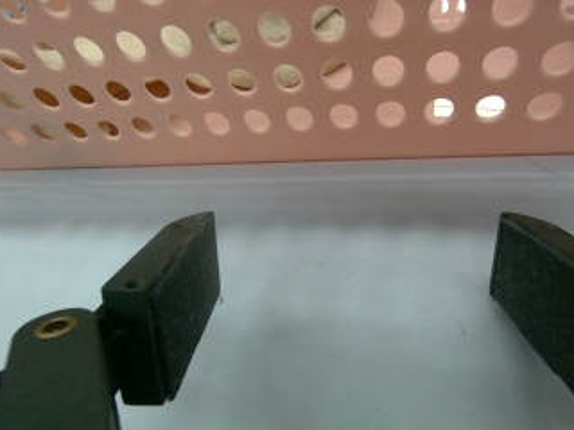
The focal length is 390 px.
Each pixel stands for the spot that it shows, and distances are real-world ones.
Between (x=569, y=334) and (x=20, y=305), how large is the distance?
6.18 inches

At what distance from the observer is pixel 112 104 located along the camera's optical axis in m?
0.141

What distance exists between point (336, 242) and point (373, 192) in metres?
0.024

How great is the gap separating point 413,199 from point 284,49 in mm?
61

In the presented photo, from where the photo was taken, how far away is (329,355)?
10.1 cm

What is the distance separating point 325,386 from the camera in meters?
0.097

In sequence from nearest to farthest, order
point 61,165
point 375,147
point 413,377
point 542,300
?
point 542,300 < point 413,377 < point 375,147 < point 61,165

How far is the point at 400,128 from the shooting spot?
12.5cm

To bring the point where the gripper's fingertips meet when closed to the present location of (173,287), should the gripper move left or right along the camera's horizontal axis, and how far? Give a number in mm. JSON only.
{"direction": "left", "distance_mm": 39}

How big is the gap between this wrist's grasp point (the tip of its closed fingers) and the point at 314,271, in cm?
1.7

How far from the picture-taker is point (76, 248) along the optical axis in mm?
150

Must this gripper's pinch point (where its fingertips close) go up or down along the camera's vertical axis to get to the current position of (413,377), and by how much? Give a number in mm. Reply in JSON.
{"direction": "down", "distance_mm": 33}

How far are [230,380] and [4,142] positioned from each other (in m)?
0.142

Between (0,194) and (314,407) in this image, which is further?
(0,194)

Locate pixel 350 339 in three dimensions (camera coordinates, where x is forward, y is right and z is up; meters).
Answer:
(0.103, 0.017, -0.033)

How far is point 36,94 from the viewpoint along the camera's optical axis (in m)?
0.145

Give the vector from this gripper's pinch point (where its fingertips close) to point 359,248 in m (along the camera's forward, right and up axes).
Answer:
(0.008, 0.003, -0.004)

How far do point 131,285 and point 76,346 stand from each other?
0.037ft

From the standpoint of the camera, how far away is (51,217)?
16.4cm

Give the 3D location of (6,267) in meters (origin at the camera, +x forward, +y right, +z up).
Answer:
(0.152, -0.102, -0.019)

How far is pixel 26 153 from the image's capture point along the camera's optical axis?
0.575ft

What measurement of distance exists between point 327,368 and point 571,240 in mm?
63

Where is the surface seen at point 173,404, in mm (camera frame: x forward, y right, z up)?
(104, -29, -49)

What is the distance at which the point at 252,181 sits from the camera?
0.150 m

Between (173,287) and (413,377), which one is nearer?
(173,287)

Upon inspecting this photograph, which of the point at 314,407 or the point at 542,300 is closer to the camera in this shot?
the point at 542,300

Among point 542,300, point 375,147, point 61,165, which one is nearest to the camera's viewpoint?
point 542,300
